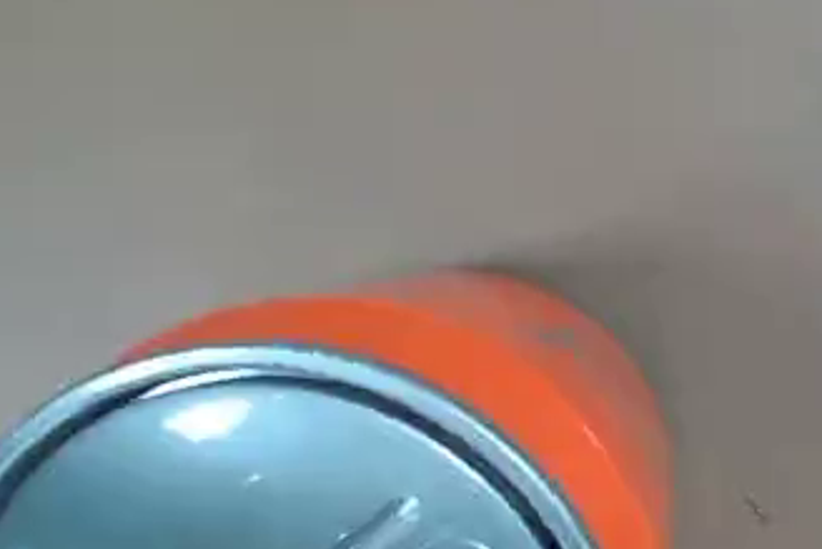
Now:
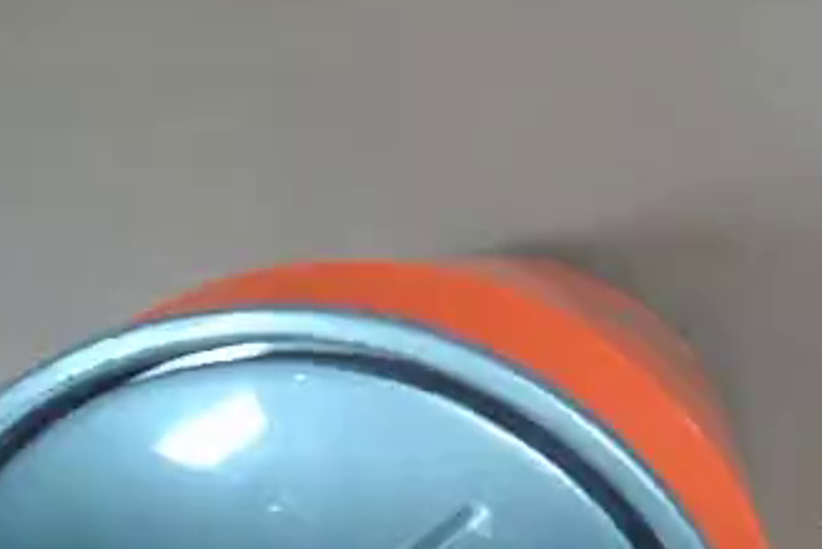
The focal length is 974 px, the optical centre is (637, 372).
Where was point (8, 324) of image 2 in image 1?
[19, 328]
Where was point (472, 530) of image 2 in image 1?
[403, 514]
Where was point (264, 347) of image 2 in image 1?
[248, 372]
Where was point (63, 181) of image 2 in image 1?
[69, 202]
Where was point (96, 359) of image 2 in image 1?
[113, 382]
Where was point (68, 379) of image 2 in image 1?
[92, 397]
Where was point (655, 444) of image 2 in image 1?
[550, 449]
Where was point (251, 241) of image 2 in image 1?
[238, 257]
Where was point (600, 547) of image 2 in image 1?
[503, 528]
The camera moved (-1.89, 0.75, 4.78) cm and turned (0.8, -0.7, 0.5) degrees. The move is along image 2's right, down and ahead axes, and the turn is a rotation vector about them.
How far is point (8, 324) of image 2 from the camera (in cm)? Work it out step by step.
In image 1: (19, 328)
Lens distortion: small
Without the rotation = (19, 328) rotated by (-0.8, 0.7, -0.5) degrees = (36, 347)
Disparity in x = 36 - 8 = 28 px
Pixels from centre = 36 - 637 = -601 px
Depth = (focal length * move right - pixels from centre * move ahead) / disparity = (974 * (-1.89) - (-601) * 4.78) / 28 = (-1840.86 - (-2872.78)) / 28 = 1031.92 / 28 = 36.9 cm
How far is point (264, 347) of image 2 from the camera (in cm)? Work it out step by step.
In image 1: (248, 372)
Lens distortion: small
Without the rotation = (248, 372) rotated by (-0.8, 0.7, -0.5) degrees = (262, 389)
Disparity in y = 389 - 347 = 42 px
Pixels from centre = 389 - 372 = 17 px
Depth = (focal length * move down - pixels from centre * move ahead) / disparity = (974 * 0.75 - 17 * 4.78) / 42 = (730.5 - 81.26) / 42 = 649.24 / 42 = 15.5 cm
